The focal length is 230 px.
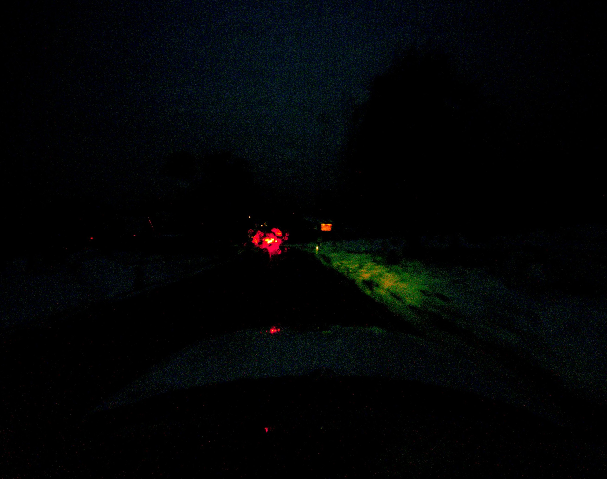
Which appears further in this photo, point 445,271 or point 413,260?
point 413,260

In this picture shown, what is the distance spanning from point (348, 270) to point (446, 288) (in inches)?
197

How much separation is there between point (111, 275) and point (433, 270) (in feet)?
82.2

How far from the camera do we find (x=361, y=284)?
712 cm

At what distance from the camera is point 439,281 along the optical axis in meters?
5.33

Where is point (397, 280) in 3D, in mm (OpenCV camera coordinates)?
(2488, 1153, 6295)

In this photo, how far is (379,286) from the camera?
6.35m

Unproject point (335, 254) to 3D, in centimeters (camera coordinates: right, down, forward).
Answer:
(243, 136, 1951)

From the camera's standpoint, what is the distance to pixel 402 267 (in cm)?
765

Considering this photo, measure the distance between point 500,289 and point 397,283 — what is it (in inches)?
90.1

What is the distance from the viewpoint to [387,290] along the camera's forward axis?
5952 millimetres

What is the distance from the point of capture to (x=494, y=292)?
398 cm

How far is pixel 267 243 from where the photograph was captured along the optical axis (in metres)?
44.2

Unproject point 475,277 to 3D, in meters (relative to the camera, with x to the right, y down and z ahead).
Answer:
(3.61, 0.83, 4.89)

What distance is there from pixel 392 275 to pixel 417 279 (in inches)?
40.9

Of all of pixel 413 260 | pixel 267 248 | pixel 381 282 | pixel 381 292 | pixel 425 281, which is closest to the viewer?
pixel 425 281

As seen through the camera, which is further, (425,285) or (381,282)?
(381,282)

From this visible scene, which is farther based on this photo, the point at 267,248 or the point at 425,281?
the point at 267,248

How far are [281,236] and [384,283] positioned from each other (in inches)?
1901

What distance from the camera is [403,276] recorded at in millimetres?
6645

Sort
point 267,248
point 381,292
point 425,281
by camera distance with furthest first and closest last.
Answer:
point 267,248 > point 381,292 > point 425,281

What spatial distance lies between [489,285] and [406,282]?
1.90 meters

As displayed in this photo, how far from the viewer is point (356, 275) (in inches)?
337
